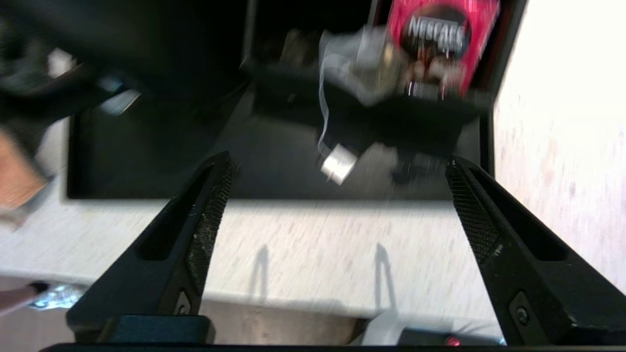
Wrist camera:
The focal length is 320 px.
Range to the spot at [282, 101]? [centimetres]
27.0 cm.
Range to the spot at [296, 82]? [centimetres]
22.2 cm.
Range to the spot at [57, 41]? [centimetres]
16.8 cm.
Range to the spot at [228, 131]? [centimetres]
27.5 cm.
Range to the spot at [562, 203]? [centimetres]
25.3 cm.
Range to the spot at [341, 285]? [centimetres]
27.2 cm.
